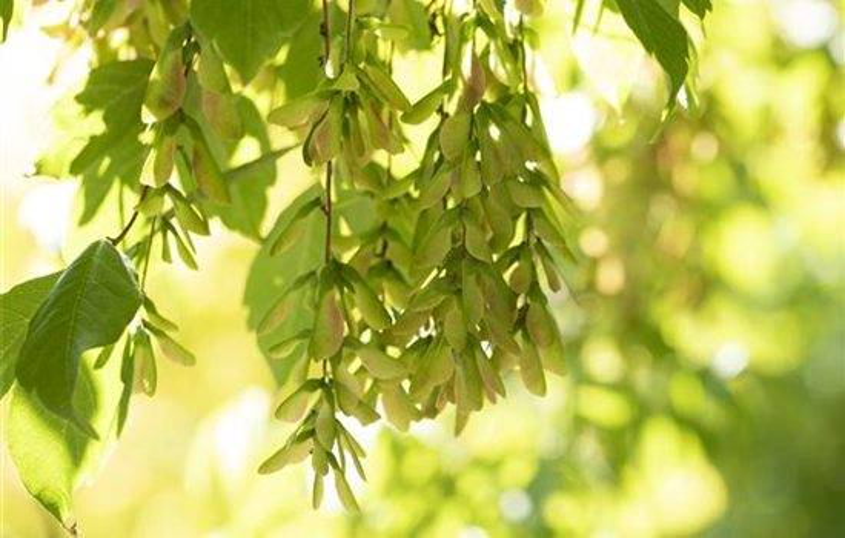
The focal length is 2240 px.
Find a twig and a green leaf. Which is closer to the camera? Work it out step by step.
Twig: pixel (131, 219), depth ≈ 91.0 cm
Green leaf: pixel (77, 326), depth ≈ 75.5 cm
Comparison: 75.5 < 91.0
Closer to the camera: green leaf
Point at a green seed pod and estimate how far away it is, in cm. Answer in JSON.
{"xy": [166, 79], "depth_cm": 83.9}
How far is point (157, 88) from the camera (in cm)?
83.8
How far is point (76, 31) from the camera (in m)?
1.011
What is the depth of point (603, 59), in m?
0.989
